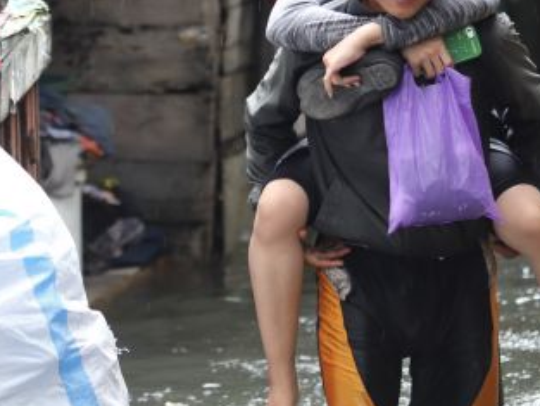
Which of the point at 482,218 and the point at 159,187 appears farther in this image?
the point at 159,187

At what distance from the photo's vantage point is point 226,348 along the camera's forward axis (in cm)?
1565

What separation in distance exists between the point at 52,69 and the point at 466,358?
899 cm

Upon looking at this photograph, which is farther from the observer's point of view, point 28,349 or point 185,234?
point 185,234

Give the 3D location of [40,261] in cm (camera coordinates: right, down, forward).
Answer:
(-55, 14, 929)

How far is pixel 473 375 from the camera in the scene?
394 inches

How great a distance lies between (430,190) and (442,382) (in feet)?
3.34

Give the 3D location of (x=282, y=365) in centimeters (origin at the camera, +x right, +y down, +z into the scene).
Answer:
(3, 42, 1002)

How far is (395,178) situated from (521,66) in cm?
48

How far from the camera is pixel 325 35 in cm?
936

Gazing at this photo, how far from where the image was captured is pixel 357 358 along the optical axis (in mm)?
9899

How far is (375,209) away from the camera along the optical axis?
9.58m

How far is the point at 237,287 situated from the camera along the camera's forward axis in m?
17.9

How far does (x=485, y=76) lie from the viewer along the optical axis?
9.60 metres

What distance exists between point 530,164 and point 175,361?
213 inches

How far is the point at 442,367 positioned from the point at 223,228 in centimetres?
904

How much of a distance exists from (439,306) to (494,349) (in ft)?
0.70

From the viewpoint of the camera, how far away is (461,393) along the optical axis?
10.1 m

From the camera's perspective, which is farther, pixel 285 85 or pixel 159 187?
pixel 159 187

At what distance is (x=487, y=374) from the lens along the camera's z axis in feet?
33.0

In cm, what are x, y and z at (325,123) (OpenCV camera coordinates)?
(14, -20, 965)
